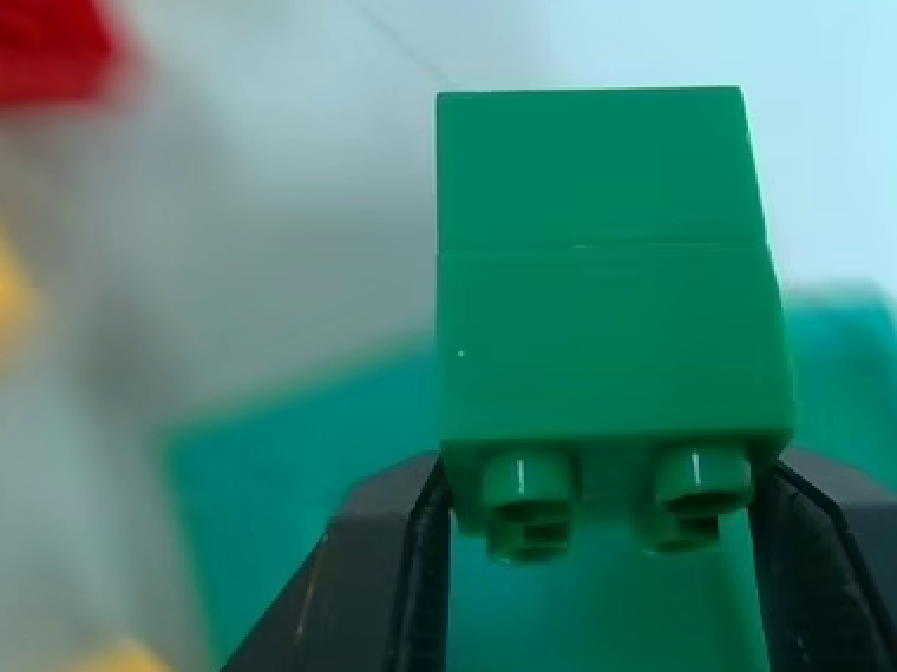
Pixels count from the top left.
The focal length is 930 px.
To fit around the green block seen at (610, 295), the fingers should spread 3 cm.
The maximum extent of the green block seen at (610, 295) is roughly 5 cm.
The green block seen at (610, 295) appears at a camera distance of 9 cm.
